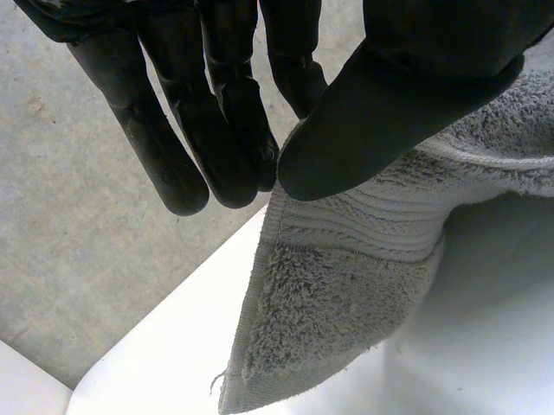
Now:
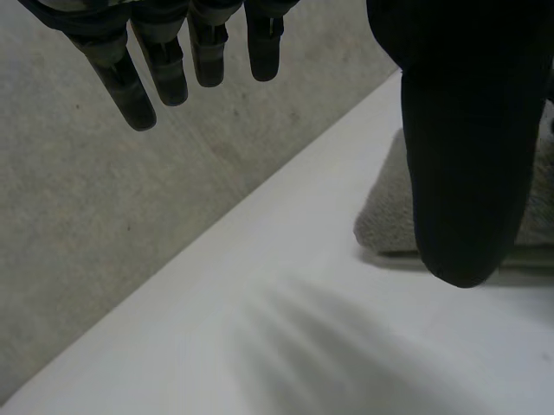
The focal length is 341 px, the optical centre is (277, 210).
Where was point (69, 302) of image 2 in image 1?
[129, 290]
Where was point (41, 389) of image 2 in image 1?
[112, 366]
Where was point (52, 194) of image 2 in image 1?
[109, 192]
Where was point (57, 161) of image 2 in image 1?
[112, 161]
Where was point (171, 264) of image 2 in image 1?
[218, 252]
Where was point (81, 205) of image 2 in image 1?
[135, 201]
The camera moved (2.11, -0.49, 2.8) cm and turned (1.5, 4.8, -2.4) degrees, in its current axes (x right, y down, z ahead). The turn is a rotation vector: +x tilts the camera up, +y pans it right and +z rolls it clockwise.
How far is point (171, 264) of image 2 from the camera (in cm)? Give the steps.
Same point in image 1: (218, 252)
Lens distortion: small
With the camera's turn undone = (218, 252) rotated by (-1.5, -4.8, 2.4) degrees = (186, 259)
Parallax in x = 186 − 171 = 15 px
Pixels from centre = 186 − 277 = -91 px
Depth = (focal length × move right − pixels from centre × move ahead) ÷ parallax = (341 × 2.11 − (-91) × 2.8) ÷ 15 = (719.51 − (-254.8)) ÷ 15 = 974.31 ÷ 15 = 65.0 cm
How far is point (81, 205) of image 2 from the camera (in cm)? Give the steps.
Same point in image 1: (135, 201)
Lens distortion: small
With the camera's turn undone = (135, 201) rotated by (-1.5, -4.8, 2.4) degrees = (101, 203)
Parallax in x = 101 − 81 = 20 px
Pixels from centre = 101 − 277 = -176 px
Depth = (focal length × move right − pixels from centre × move ahead) ÷ parallax = (341 × 2.11 − (-176) × 2.8) ÷ 20 = (719.51 − (-492.8)) ÷ 20 = 1212.31 ÷ 20 = 60.6 cm
